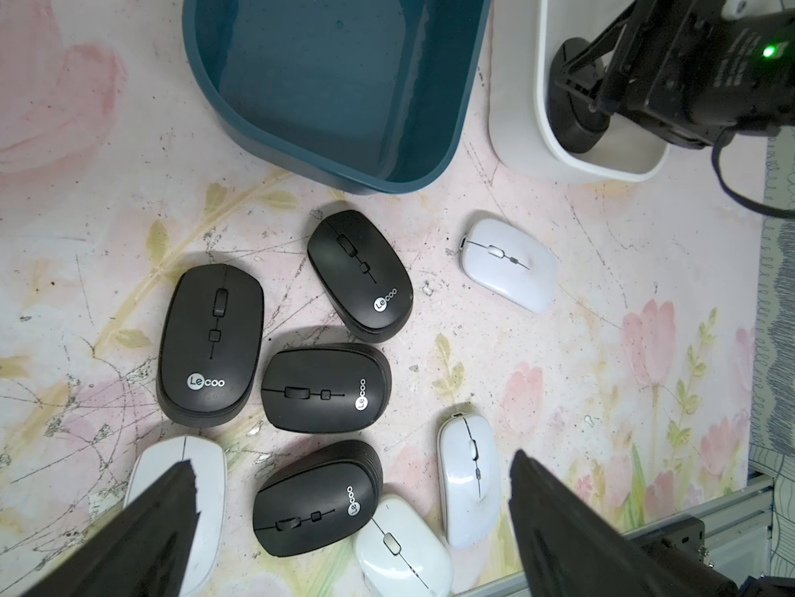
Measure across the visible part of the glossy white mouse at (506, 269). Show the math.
Actual size ≈ 5.6 cm
Edges: (495, 292), (525, 234)
Apparent size = √((525 - 495)² + (292 - 234)²) = 65 px
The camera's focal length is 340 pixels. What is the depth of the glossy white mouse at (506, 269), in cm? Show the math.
Distance = focal length · actual size / apparent size = 340 · 5.6 / 65 = 29.3 cm
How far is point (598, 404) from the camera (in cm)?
37.4
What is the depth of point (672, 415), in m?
0.42
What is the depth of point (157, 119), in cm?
21.3
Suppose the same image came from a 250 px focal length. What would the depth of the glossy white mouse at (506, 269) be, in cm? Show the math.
Distance = focal length · actual size / apparent size = 250 · 5.6 / 65 = 21.5 cm
